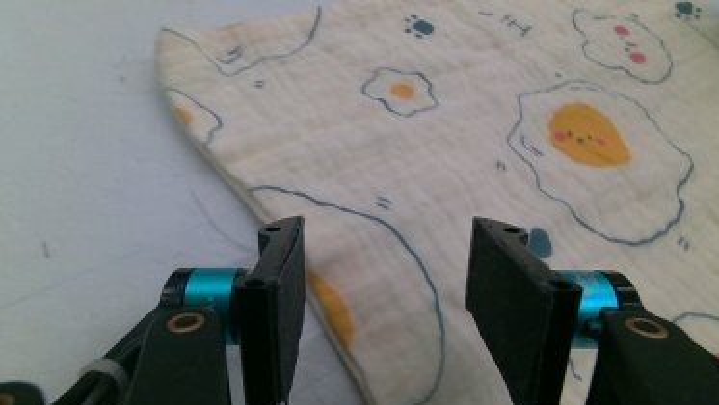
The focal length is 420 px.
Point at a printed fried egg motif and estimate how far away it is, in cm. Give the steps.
Pixel: (610, 166)
Endpoints: (536, 93), (670, 227)
Apparent span = √((670 − 536)² + (227 − 93)²) = 190 px
True span ≈ 7.6 cm
Distance from the camera = focal length × true span / apparent span = 420 × 7.6 / 190 = 16.8 cm
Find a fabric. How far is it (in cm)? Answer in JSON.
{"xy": [390, 118], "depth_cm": 16.4}
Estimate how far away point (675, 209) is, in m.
0.16
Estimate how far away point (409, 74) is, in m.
0.18
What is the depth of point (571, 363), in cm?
10.4
